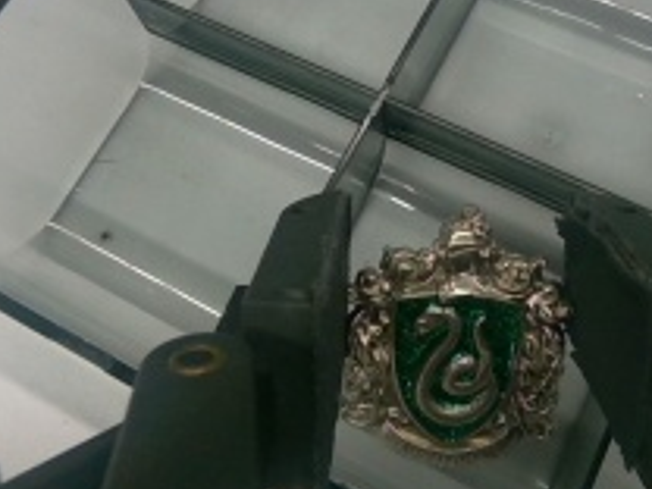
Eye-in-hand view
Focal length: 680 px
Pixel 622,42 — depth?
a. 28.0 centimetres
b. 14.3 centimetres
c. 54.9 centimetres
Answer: b
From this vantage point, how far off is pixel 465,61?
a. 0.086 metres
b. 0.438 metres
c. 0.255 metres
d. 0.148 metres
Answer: d
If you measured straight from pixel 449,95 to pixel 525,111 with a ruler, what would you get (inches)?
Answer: 0.7 inches
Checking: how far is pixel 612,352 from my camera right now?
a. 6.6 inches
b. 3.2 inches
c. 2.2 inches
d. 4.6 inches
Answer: b
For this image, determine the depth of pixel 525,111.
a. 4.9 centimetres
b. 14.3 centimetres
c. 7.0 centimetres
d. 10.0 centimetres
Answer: b
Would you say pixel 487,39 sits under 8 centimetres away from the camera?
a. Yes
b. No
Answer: b
